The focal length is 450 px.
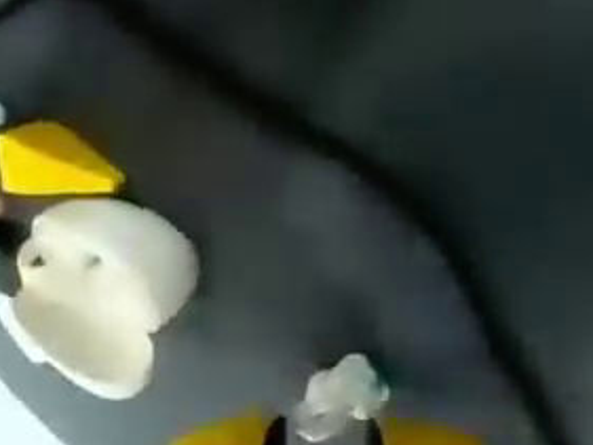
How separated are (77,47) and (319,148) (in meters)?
0.09

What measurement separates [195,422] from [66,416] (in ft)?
1.05

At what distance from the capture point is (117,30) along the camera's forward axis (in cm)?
11.2

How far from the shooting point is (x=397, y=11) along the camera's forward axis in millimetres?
76

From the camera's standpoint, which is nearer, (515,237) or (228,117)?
(515,237)

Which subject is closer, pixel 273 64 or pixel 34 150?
pixel 273 64

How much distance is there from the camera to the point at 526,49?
0.221 feet

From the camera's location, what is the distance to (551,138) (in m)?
0.07

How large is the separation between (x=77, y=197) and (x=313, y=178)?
0.08m

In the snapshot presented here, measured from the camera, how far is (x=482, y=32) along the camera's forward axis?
70mm

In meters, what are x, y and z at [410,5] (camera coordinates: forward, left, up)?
(0.074, -0.021, 0.041)

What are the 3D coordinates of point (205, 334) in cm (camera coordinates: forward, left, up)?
(16.0, 3.4, -4.1)

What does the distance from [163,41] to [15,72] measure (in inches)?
3.68

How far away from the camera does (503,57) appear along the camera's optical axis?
70mm

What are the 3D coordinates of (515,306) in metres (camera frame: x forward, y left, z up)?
(0.092, -0.050, -0.020)

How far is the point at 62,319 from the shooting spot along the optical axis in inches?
5.17

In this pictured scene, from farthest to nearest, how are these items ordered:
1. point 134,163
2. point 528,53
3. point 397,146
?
point 134,163 → point 397,146 → point 528,53

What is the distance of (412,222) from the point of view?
96 millimetres

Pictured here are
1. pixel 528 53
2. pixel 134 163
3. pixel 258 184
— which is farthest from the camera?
pixel 134 163

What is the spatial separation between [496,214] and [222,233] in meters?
0.08

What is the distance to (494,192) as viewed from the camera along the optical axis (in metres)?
0.08
